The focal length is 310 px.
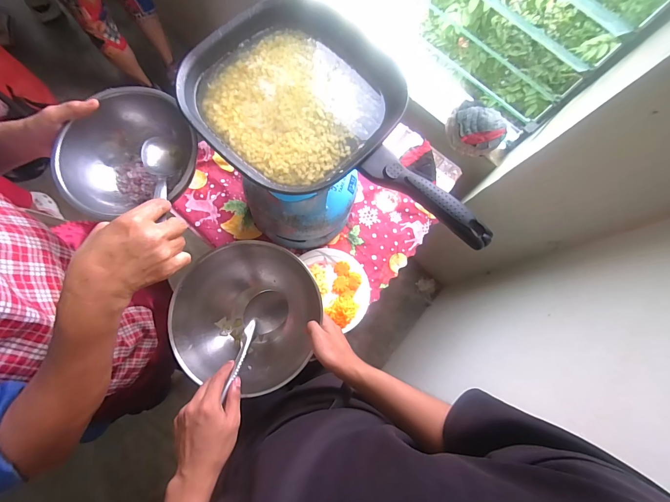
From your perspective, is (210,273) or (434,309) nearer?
(210,273)

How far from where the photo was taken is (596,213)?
716 mm

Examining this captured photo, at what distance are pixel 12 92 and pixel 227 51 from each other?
1.415 metres

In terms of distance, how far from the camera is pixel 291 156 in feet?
1.438

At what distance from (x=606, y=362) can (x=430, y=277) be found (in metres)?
0.981

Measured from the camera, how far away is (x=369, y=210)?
0.828 meters

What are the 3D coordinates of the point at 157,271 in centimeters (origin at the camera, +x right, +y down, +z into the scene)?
(-18.6, 2.2, 32.4)

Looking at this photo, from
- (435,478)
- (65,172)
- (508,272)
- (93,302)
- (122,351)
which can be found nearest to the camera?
(435,478)

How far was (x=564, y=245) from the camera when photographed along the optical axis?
2.735ft

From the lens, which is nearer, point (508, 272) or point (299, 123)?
point (299, 123)

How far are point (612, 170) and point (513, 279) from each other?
47.8 cm

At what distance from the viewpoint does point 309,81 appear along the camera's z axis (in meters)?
0.470

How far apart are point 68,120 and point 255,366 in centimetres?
46.1

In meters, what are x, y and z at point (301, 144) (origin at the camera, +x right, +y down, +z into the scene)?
(-0.049, -0.152, 0.443)

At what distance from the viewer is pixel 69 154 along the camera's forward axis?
0.443 metres

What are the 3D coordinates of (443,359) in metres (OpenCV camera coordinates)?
(0.328, 0.330, 0.937)

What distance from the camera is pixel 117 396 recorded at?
0.721 m

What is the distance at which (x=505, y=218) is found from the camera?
3.059ft

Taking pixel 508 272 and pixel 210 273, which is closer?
pixel 210 273

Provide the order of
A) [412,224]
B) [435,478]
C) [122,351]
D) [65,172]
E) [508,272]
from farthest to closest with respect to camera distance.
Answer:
[508,272], [412,224], [122,351], [65,172], [435,478]

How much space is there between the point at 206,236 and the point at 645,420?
83.8cm

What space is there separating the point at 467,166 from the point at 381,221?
37.9 cm

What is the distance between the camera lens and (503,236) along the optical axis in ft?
3.230
